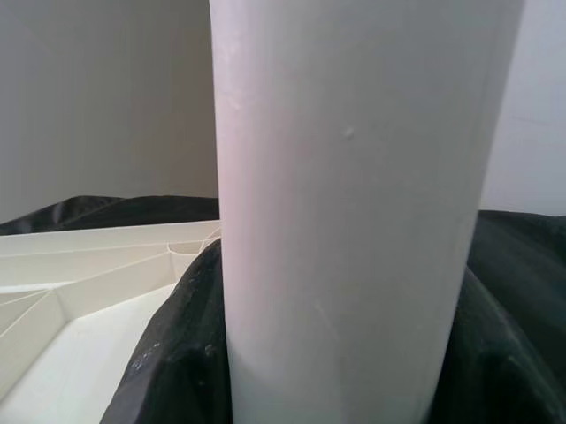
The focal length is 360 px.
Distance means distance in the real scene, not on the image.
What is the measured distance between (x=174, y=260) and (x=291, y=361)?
268mm

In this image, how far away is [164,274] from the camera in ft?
0.96

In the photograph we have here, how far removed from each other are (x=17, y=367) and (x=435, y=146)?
285 millimetres

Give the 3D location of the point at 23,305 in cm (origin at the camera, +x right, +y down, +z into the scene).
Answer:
(-19.4, 7.3, 26.8)

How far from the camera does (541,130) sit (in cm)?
36.8

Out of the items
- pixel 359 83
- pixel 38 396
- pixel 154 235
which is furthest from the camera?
pixel 154 235

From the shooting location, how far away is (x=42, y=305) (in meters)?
0.27

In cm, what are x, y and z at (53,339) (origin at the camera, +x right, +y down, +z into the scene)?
(-16.6, 9.6, 25.8)

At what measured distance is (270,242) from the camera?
55 mm

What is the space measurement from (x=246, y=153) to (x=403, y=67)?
0.03 m

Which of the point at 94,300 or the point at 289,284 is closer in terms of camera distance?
the point at 289,284

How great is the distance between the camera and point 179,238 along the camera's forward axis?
332mm

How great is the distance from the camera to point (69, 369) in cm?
23.2

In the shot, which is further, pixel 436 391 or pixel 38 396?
pixel 38 396

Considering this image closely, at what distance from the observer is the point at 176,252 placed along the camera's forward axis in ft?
1.05

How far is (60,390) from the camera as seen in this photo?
0.21m

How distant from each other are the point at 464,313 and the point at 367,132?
0.04 meters

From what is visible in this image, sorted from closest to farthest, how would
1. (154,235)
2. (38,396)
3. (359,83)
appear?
(359,83), (38,396), (154,235)

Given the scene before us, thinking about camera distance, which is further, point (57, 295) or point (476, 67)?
point (57, 295)

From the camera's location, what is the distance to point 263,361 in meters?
0.06

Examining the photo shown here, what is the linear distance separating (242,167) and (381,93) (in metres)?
0.02

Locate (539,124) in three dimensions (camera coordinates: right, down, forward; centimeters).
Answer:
(26.3, -8.5, 36.7)

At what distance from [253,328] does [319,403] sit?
16mm
